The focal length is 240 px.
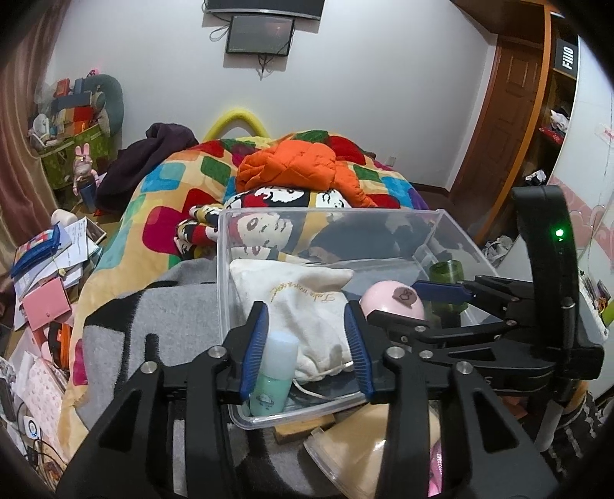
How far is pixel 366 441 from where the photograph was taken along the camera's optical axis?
8.9cm

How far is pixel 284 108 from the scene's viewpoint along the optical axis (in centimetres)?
145.2

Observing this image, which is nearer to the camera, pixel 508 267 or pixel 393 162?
pixel 508 267

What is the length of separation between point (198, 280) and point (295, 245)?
20.6 cm

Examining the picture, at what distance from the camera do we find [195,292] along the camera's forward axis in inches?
8.10

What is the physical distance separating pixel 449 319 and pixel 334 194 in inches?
12.44

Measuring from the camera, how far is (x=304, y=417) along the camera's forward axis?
89 millimetres

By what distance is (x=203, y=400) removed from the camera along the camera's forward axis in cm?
5.3

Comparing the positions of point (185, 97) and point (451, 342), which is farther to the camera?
point (185, 97)

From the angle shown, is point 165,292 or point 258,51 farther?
point 258,51

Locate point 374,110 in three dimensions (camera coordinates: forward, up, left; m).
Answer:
(1.584, 1.081, -0.530)

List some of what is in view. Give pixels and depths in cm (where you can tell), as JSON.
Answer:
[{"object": "white drawstring pouch", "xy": [302, 303], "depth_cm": 15.5}, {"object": "pink round case", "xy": [392, 303], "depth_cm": 18.3}, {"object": "clear plastic box", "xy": [326, 213]}, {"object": "wooden door", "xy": [510, 96]}, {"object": "pink folder", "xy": [45, 306]}, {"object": "colourful quilt", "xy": [172, 184], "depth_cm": 57.7}]

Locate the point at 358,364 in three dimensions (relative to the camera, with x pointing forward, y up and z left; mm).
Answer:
(81, -45, -19)

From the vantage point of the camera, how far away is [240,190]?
482 mm

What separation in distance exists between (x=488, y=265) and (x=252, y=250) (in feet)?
0.793

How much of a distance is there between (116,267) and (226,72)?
56.83 inches

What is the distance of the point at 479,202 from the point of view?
179.7cm

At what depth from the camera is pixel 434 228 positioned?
0.895ft
